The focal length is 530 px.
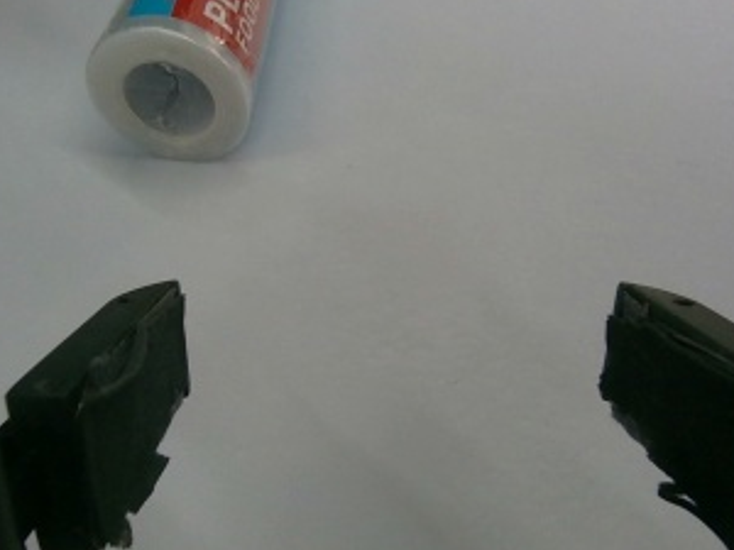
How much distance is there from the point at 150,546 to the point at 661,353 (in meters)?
0.14

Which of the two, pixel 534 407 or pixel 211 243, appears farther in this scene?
pixel 211 243

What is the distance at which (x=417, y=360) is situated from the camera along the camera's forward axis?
180mm

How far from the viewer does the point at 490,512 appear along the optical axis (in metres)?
0.16

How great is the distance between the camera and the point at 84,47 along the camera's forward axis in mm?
255

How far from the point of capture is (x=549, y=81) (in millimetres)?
276

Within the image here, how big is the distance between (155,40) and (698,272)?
22.5 cm

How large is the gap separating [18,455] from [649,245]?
0.742 feet

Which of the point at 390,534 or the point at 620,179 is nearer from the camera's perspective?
the point at 390,534

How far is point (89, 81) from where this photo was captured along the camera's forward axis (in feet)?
0.64

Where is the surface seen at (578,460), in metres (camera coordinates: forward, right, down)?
(0.168, 0.066, 0.058)

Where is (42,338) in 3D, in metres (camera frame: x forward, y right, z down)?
(0.172, -0.108, 0.021)

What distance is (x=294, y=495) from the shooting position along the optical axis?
6.04 inches

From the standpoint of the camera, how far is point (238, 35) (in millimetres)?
200

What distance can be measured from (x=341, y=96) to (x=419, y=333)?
0.420 feet

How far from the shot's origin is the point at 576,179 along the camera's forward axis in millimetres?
238

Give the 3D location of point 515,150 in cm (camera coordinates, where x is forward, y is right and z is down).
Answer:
(24.4, 6.7, -5.7)

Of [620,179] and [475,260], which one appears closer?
[475,260]

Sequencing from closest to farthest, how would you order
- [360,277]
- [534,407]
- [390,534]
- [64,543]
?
1. [64,543]
2. [390,534]
3. [534,407]
4. [360,277]

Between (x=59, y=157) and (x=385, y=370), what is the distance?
0.16 m

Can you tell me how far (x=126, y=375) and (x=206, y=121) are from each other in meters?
0.16

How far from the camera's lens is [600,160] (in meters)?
0.25

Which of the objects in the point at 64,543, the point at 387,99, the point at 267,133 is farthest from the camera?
the point at 387,99
